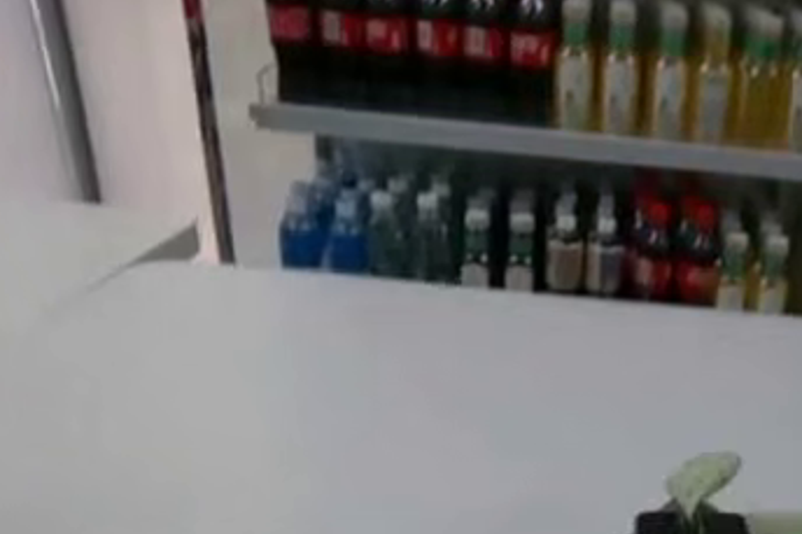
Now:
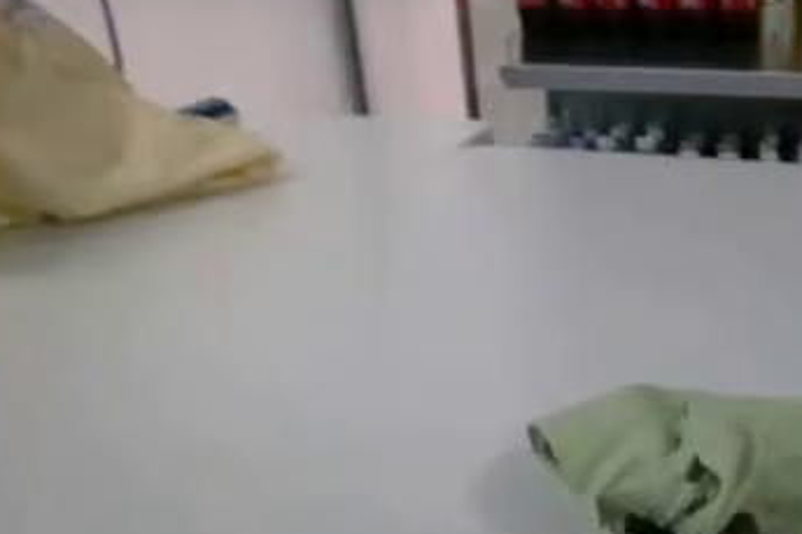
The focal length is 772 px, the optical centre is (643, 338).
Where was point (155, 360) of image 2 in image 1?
out of view
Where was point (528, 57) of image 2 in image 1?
[286, 96]
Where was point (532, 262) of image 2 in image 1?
[199, 508]
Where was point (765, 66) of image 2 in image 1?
[560, 124]
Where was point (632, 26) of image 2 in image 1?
[411, 72]
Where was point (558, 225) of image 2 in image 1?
[257, 419]
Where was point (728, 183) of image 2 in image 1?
[509, 333]
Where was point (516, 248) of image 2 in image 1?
[178, 476]
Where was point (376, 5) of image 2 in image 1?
[101, 12]
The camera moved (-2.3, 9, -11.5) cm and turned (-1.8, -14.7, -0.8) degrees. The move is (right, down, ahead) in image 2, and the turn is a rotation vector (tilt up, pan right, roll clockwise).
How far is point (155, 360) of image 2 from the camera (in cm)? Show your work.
In image 1: out of view, so can't triangulate
Depth by eye ~ 32.6 cm
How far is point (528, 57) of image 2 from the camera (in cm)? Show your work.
In image 1: (286, 96)
Lens distortion: small
With the camera's turn undone = (286, 96) rotated by (1.8, 14.7, 0.8) degrees = (506, 86)
Disparity in y = 86 - 57 = 29 px
Pixels from centre = 86 - 338 = -252 px
Depth = (focal length * move down - pixels from centre * move ahead) / disparity = (772 * 9 - (-252) * (-11.5)) / 29 = (6948 - 2898) / 29 = 4050 / 29 = 139.7 cm
